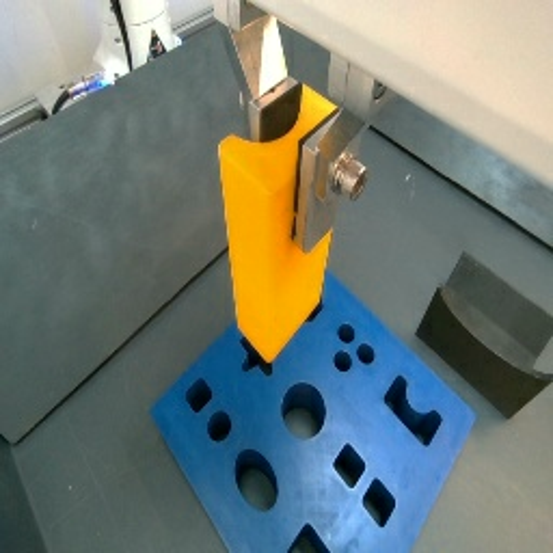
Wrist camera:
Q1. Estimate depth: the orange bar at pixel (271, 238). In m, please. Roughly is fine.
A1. The orange bar at pixel (271, 238) sits about 0.14 meters away.

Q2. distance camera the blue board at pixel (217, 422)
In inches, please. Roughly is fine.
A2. About 13 inches from the camera.

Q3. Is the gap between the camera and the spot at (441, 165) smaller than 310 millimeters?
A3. no

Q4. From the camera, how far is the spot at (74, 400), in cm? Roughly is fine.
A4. Depth: 39 centimeters.

